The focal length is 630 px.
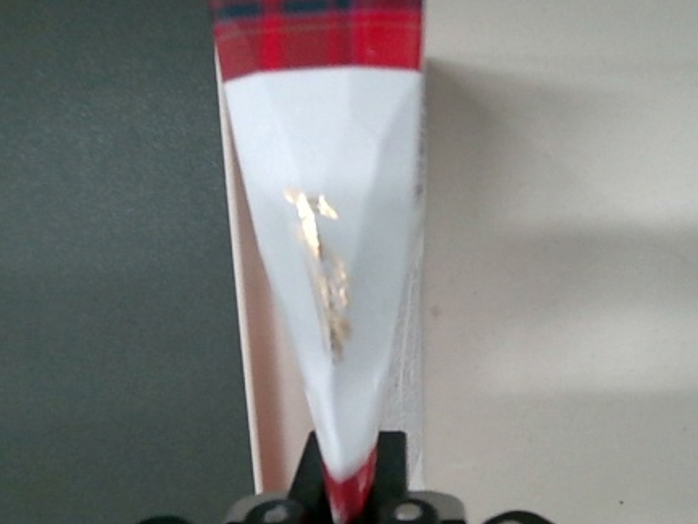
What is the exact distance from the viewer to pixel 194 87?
22.6cm

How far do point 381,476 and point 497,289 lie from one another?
0.10m

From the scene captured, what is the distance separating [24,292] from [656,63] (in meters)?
0.24

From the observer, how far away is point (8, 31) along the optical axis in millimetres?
232

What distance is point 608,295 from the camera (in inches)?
8.42

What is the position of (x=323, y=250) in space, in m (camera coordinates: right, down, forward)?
(-0.005, -0.002, 0.116)

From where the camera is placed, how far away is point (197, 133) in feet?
0.75

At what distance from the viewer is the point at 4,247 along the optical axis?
0.24m

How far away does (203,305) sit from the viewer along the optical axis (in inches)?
9.30

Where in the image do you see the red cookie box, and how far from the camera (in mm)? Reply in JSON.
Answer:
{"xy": [331, 236], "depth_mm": 116}

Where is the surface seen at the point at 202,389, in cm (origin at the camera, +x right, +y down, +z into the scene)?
(-5.5, 4.8, 24.1)

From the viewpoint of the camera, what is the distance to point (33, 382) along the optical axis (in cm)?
24.9

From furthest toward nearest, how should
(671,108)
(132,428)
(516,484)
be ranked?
(132,428) → (516,484) → (671,108)

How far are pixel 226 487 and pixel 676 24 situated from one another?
233 millimetres

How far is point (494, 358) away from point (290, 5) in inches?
5.83

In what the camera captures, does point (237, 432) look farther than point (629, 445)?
Yes

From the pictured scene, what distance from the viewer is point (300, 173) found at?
0.12m

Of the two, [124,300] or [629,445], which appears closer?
[629,445]
